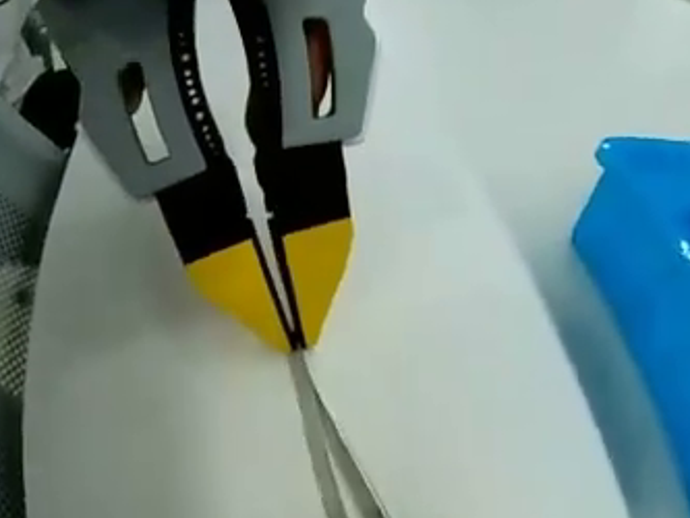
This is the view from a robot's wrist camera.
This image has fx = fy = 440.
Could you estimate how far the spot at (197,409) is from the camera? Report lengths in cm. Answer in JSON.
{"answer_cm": 13.8}
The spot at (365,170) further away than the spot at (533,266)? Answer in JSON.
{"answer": true}
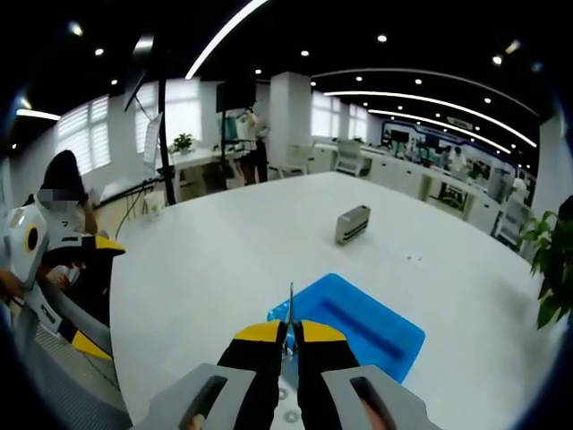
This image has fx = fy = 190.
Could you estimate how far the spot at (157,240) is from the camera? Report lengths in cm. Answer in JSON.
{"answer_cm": 40.9}
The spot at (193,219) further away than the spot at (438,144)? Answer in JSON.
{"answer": false}
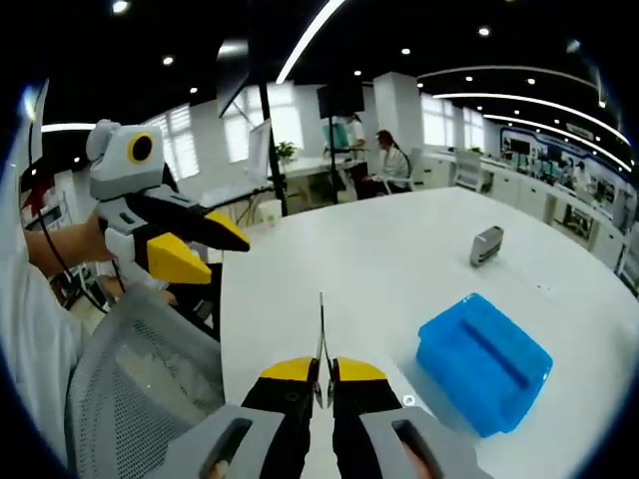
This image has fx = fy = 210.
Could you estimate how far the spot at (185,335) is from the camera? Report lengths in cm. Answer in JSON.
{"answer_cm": 23.7}
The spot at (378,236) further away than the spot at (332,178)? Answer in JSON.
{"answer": false}
